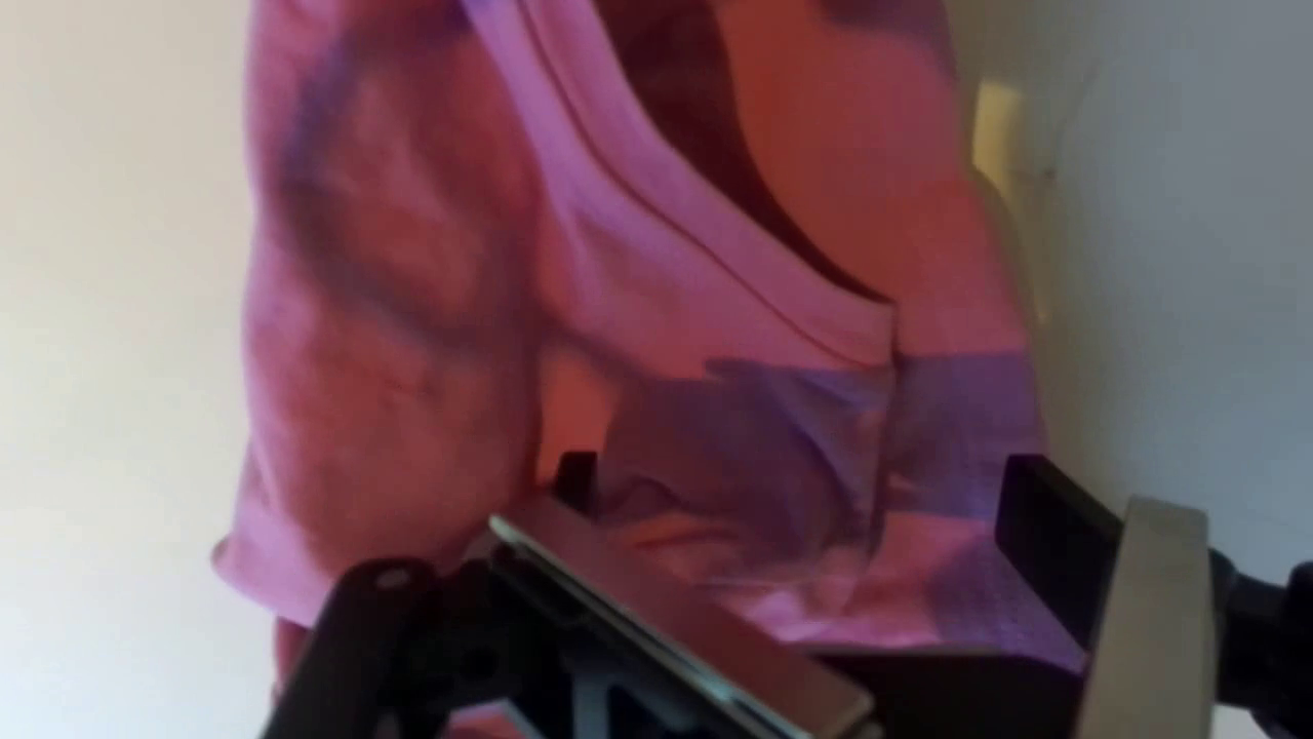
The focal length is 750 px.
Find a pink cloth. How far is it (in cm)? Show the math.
Pixel: (667, 307)
Opposite edges: (245, 343), (1022, 326)
Size in the image = sqrt((1022 - 245)^2 + (343 - 326)^2) = 777 px
True size: about 15.5 cm
Depth = focal length * true size / size in the image = 750 * 15.5 / 777 = 15.0 cm
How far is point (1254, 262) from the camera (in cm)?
15.8
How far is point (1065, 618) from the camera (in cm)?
13.7
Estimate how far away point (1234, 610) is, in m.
0.095
